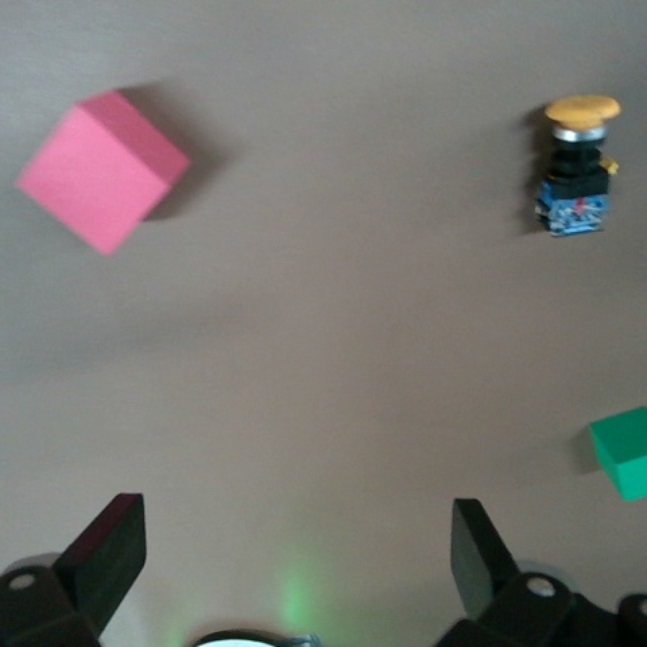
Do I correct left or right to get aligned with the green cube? Right
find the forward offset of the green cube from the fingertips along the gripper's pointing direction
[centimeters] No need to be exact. 25 cm
